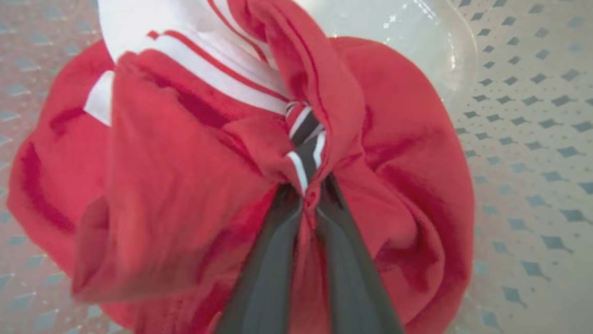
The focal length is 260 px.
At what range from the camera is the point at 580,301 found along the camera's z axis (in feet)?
0.266

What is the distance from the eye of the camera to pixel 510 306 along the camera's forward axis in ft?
0.325

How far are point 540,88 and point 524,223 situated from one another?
0.078 meters

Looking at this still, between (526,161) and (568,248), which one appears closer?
(568,248)

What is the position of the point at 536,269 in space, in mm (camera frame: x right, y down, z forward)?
(97, 42, 98)

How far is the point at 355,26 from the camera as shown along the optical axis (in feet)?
0.580

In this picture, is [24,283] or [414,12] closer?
[24,283]

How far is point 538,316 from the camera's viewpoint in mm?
89

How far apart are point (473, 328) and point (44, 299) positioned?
18.9 centimetres

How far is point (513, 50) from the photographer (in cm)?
14.6

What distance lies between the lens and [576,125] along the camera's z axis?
10.9 centimetres

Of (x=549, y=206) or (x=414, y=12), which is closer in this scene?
(x=549, y=206)

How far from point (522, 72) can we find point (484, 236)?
0.102 metres

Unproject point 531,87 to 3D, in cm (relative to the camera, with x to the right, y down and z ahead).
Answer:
(13.4, -4.5, 13.6)

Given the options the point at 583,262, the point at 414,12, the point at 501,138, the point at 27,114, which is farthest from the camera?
the point at 414,12

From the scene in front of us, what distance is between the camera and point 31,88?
0.103 meters

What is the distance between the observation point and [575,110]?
0.111m

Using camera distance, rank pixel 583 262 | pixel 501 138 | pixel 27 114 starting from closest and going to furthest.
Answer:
pixel 583 262, pixel 27 114, pixel 501 138

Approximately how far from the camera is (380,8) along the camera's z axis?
0.173 metres

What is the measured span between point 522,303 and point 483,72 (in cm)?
14.7

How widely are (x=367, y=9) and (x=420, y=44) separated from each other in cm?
4.6

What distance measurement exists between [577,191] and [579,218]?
13mm

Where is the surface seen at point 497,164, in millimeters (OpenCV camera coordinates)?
(113, -1, 138)
